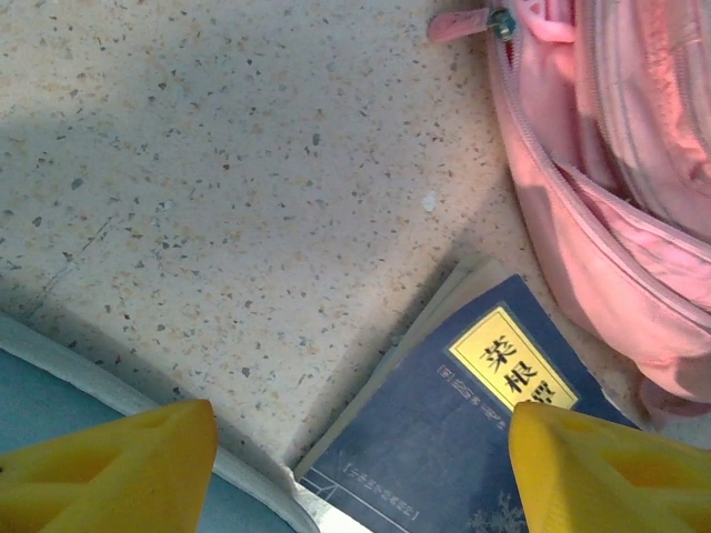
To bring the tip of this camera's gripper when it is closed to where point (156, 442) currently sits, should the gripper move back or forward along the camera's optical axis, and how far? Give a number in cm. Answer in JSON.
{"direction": "back", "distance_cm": 2.2}

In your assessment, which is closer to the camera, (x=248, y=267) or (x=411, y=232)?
(x=248, y=267)

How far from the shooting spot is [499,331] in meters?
0.20

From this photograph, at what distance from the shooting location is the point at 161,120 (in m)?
0.17

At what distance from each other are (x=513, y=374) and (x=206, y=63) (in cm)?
19.5

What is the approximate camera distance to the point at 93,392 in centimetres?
14.1

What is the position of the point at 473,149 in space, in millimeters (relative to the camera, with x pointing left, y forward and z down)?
(-61, 224, -60)

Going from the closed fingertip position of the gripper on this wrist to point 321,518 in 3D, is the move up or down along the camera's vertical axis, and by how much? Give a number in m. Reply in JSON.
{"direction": "down", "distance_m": 0.081}

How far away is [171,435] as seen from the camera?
0.244 ft

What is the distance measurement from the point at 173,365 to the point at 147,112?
3.91 inches

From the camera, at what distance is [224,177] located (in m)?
0.18

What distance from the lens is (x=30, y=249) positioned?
152mm

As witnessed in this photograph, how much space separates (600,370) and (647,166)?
131mm

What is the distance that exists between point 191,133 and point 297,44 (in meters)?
0.06

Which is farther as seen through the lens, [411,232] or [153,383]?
[411,232]

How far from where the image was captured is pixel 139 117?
0.540ft

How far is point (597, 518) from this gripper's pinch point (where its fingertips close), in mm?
46

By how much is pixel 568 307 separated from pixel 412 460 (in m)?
0.12

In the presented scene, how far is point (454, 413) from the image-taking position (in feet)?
0.68

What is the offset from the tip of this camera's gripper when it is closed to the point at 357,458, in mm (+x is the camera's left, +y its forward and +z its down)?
(1, 100, 52)

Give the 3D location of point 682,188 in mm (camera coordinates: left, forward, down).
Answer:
(-151, 197, -36)

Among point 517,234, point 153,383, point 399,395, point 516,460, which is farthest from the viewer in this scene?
point 517,234

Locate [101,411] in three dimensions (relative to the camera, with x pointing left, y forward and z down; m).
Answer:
(0.083, 0.140, 0.048)

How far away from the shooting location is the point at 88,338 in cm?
16.0

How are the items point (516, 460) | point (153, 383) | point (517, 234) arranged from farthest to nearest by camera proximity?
1. point (517, 234)
2. point (153, 383)
3. point (516, 460)

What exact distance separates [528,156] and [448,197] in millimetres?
42
